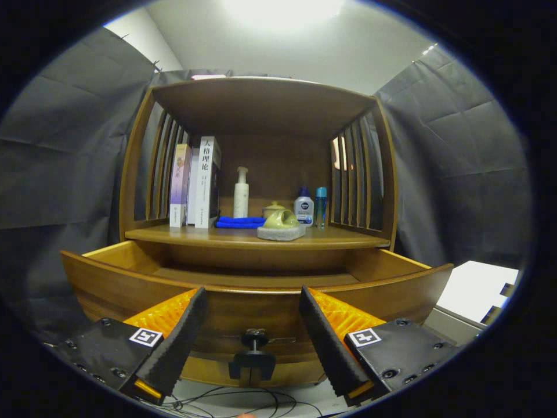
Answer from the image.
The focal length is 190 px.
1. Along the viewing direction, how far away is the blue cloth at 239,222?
around 48.9 centimeters
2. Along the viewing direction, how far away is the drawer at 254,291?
around 13.7 centimeters
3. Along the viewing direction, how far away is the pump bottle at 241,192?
around 55.3 centimeters
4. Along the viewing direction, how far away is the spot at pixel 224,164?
around 64.9 centimeters
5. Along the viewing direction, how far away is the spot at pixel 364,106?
around 39.5 centimeters
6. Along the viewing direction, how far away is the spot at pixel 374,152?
around 113.1 centimeters
